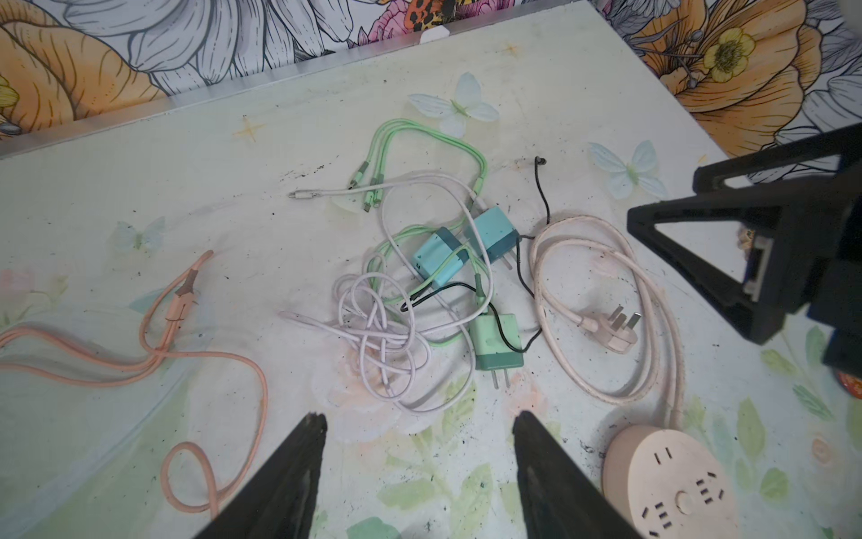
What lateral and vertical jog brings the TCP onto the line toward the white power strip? right: 0.204 m, down: 0.178 m
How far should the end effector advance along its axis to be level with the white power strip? approximately 0.081 m
